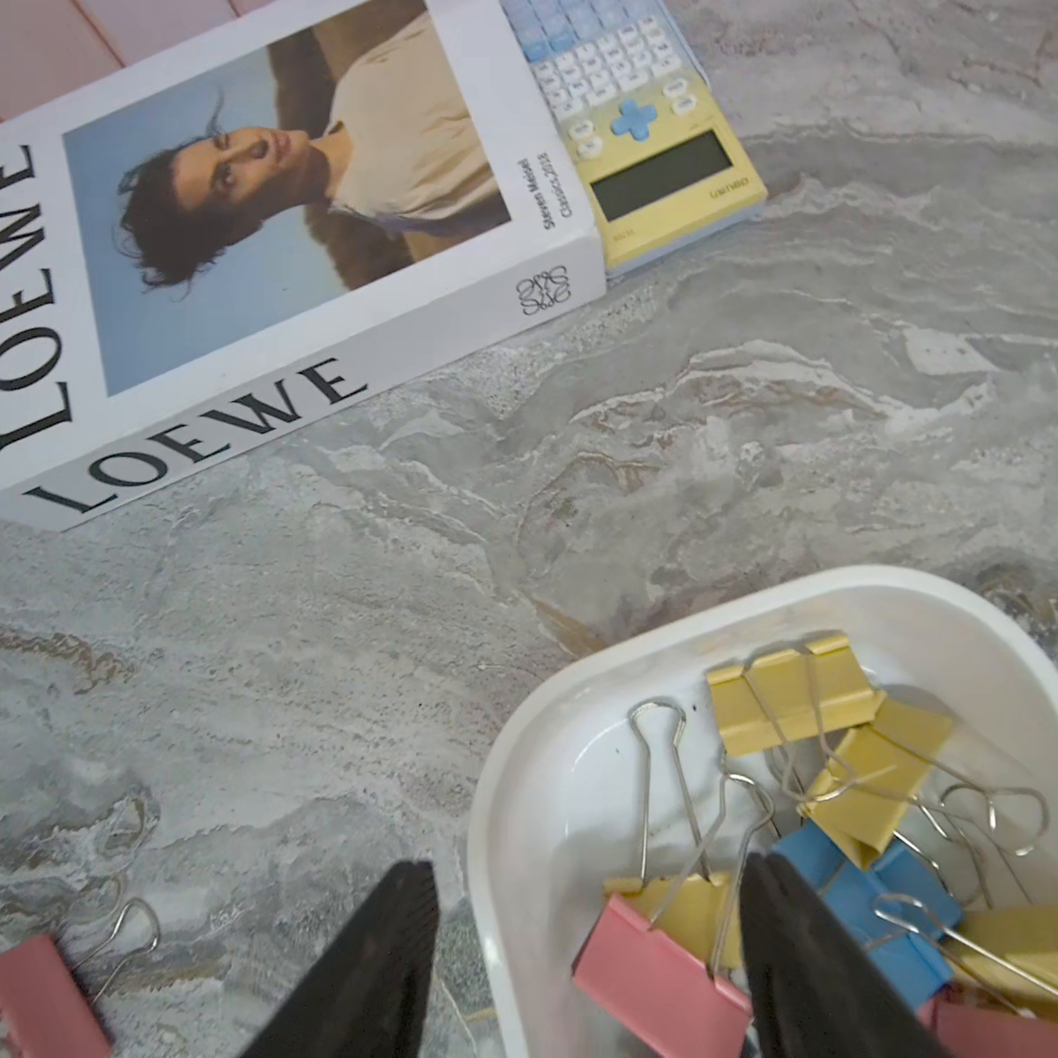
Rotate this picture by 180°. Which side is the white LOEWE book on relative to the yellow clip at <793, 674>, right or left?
right

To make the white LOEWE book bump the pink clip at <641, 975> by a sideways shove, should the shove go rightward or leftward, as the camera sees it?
rightward

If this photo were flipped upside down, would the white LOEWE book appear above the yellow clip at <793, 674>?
no

